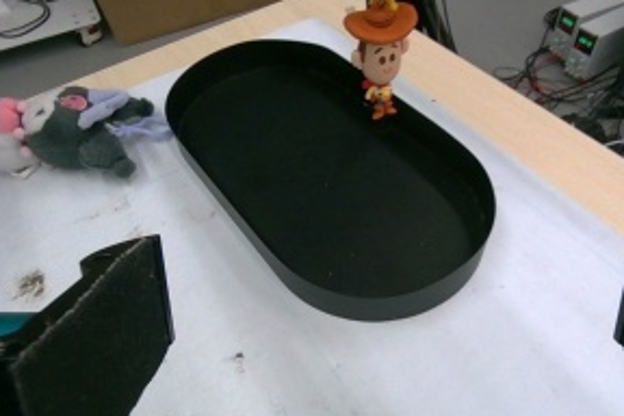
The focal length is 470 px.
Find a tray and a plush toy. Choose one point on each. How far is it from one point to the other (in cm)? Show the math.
Tray: pixel (356, 196), depth ≈ 34.1 cm
Plush toy: pixel (72, 120), depth ≈ 34.4 cm
Offset in the image plane ≈ 21.6 cm
Depth offset = 34.4 - 34.1 = 0.3 cm
Total distance = √(offset in the image plane² + depth offset²) = √(21.6² + 0.3²) = 21.6 cm
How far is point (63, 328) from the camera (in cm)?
6.1
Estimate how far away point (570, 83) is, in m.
1.416
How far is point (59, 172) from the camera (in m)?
0.379
